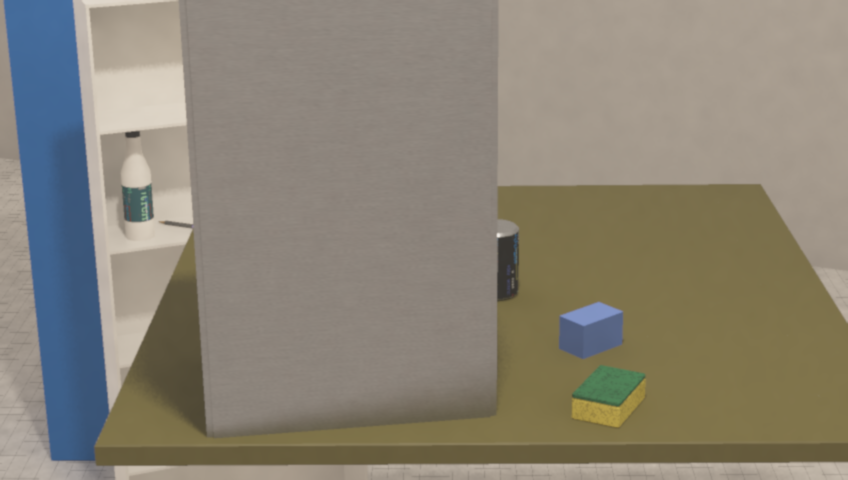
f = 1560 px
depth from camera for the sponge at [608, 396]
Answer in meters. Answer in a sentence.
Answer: It's 1.99 m away.
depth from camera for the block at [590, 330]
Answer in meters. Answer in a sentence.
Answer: It's 2.18 m away.
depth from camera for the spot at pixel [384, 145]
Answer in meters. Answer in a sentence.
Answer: It's 1.87 m away.
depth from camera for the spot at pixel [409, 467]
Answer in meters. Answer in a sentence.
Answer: It's 3.85 m away.
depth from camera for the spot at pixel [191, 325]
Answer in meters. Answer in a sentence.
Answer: It's 2.31 m away.
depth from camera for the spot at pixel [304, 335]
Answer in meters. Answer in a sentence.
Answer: It's 1.94 m away.
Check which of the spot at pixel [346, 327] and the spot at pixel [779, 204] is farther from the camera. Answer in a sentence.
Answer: The spot at pixel [779, 204] is farther.
